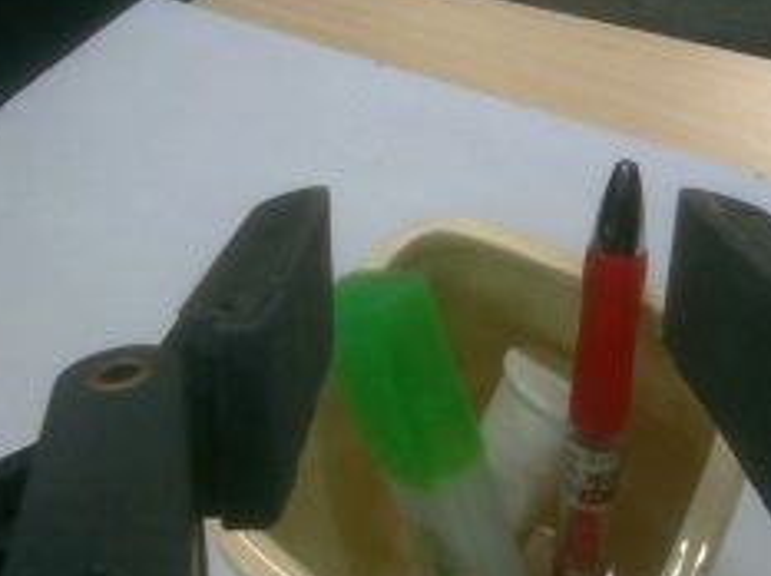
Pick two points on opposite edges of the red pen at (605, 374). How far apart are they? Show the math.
Actual span ≈ 1.0 cm
Opposite edges: (573, 372), (629, 377)
Span in pixels = √((629 − 573)² + (377 − 372)²) = 56 px
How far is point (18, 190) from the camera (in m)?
0.374
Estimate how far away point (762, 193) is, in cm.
29.3
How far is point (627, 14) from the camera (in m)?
1.501
